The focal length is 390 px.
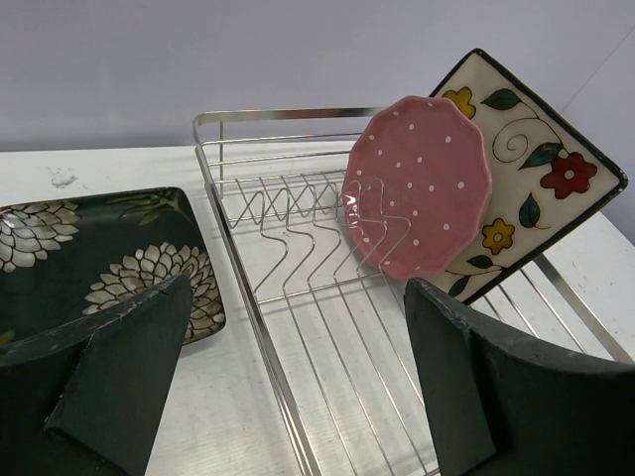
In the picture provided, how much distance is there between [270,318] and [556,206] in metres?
0.288

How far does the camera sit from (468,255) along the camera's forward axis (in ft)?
1.310

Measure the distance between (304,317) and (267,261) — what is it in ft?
0.263

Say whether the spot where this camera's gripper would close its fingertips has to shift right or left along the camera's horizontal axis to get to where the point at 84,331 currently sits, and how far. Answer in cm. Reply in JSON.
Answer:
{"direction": "left", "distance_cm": 4.7}

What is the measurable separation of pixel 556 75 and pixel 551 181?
47.6 cm

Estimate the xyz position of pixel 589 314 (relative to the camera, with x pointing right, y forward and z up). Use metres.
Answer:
(0.278, 0.382, -0.073)

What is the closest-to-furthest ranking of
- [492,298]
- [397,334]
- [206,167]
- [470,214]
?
[470,214], [206,167], [397,334], [492,298]

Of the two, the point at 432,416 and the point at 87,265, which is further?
the point at 87,265

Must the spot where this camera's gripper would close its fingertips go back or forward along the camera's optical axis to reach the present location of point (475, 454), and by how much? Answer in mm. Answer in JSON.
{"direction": "back", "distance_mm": 64}

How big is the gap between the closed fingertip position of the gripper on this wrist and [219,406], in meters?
0.245

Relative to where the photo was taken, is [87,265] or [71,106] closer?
[87,265]

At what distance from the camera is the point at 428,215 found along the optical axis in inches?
16.04

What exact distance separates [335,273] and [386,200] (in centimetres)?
10.4

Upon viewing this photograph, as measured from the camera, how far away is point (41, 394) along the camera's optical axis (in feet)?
0.224

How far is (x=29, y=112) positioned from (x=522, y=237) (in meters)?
0.541

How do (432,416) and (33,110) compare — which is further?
(33,110)

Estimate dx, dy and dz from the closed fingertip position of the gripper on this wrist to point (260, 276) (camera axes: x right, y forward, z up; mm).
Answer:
(-50, 288, -22)

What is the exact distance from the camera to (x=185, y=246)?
418 mm

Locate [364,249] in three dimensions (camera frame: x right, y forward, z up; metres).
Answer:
(0.066, 0.473, -0.009)

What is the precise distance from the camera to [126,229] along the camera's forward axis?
417mm

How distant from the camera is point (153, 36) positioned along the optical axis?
16.50 inches

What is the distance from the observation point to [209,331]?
1.167ft

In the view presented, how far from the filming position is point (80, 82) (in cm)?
43.2

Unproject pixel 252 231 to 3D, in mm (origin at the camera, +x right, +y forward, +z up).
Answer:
(-70, 473, 12)

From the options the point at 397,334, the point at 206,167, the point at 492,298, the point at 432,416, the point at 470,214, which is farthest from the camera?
the point at 492,298

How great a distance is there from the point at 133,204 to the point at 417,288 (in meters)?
0.380

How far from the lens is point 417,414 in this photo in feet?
1.257
